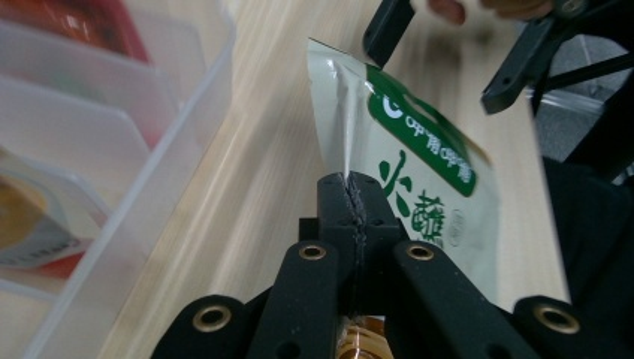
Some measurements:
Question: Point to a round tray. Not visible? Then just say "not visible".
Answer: not visible

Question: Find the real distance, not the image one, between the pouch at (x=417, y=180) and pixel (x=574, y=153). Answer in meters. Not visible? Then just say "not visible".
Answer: 0.380m.

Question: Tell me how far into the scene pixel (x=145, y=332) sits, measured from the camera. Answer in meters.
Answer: 0.127m.

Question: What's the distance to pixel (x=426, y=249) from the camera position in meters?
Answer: 0.073m.

